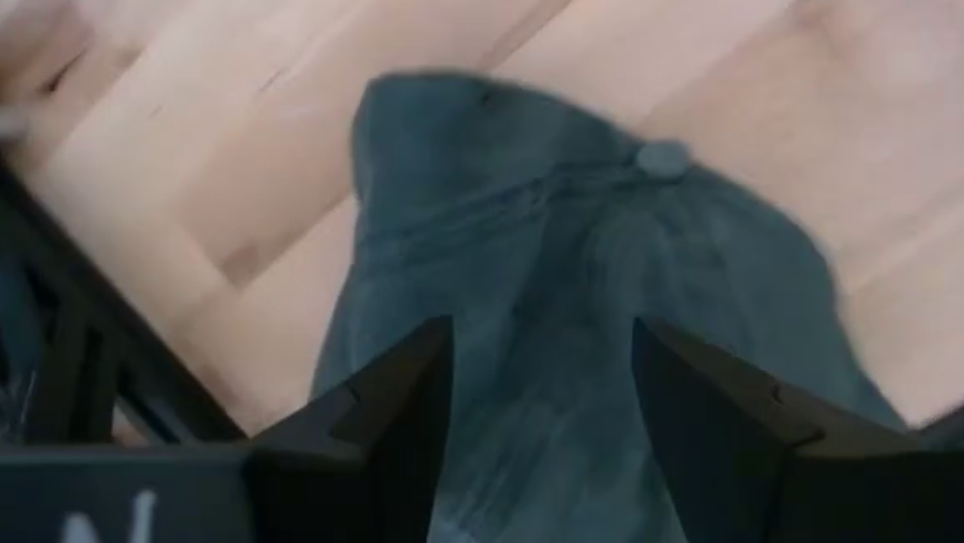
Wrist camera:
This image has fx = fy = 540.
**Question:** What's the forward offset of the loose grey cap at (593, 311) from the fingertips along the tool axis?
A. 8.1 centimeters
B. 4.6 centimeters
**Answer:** A. 8.1 centimeters

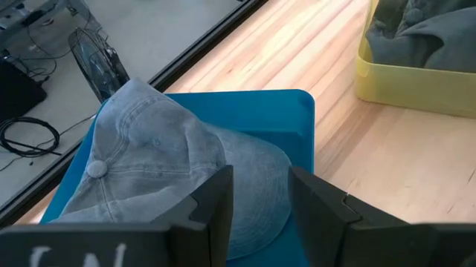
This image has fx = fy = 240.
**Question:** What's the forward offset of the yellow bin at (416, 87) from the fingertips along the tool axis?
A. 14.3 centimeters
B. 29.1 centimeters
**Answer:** A. 14.3 centimeters

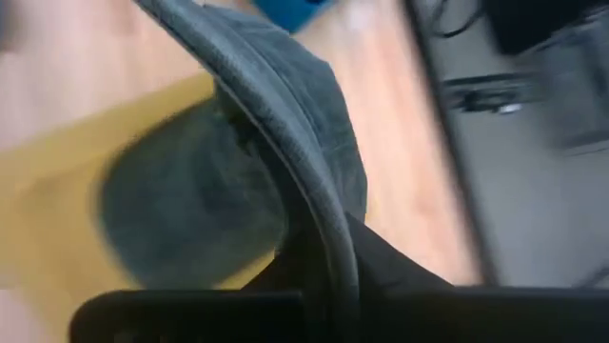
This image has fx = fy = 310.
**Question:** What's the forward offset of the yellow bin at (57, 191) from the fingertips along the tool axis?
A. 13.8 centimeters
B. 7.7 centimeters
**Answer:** A. 13.8 centimeters

